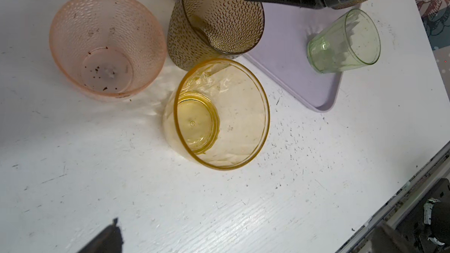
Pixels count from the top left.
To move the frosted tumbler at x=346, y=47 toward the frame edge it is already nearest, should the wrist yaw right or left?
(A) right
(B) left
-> (B)
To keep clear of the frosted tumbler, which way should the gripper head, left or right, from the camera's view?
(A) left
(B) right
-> (A)
